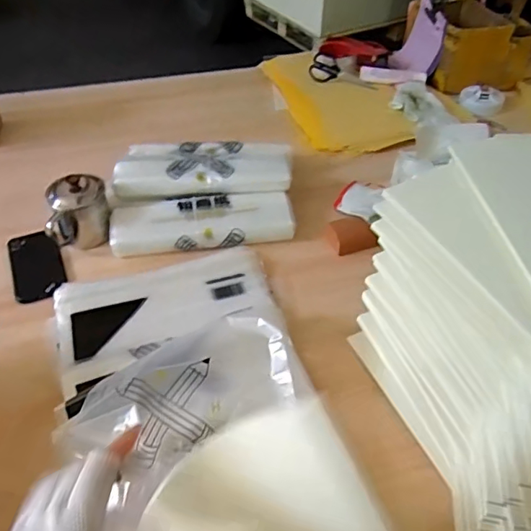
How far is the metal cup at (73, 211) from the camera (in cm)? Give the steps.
Edge pixels: (79, 173), (79, 249)
True size ≈ 12.4 cm
Apparent size = 249 - 173 = 76 px
Focal length ≈ 520 px
Depth = focal length × true size / apparent size = 520 × 12.4 / 76 = 84.8 cm
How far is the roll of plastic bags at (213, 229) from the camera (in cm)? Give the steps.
Edge pixels: (109, 231), (293, 215)
True size ≈ 30.7 cm
Apparent size = √((293 - 109)² + (231 - 215)²) = 185 px
Depth = focal length × true size / apparent size = 520 × 30.7 / 185 = 86.3 cm
